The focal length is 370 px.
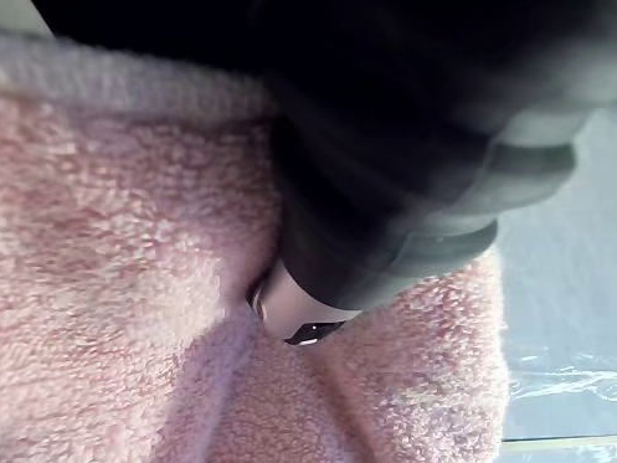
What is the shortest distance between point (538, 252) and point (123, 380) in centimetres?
22.3

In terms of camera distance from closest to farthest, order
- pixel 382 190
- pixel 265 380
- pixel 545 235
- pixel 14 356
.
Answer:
1. pixel 382 190
2. pixel 14 356
3. pixel 265 380
4. pixel 545 235

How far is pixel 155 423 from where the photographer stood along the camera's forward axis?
0.10m

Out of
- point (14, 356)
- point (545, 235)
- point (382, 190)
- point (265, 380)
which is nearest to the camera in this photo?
point (382, 190)

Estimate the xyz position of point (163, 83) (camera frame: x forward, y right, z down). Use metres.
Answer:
(0.093, -0.036, -0.036)

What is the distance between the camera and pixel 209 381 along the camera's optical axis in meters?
0.11

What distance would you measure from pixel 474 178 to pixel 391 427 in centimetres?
6.9

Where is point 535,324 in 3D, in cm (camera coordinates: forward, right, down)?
(21.4, 12.9, 5.3)

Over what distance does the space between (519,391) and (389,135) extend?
19.9cm

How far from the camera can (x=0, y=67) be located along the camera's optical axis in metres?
0.08

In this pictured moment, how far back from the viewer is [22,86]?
8.5 centimetres

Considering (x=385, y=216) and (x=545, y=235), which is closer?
(x=385, y=216)

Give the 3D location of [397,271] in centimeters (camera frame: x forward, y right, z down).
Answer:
(8.0, 1.9, 0.9)

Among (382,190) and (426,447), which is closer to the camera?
(382,190)

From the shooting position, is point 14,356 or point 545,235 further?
point 545,235

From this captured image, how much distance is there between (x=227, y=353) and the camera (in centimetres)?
11.0

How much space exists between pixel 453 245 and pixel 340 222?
2.5 cm

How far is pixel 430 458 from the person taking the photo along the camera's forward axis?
0.306 ft

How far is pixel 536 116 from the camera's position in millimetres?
56

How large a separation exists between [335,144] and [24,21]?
10.4cm

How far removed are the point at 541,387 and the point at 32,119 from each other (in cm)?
25.9

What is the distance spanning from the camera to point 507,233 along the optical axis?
20.8 centimetres

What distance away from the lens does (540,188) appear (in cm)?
7.1
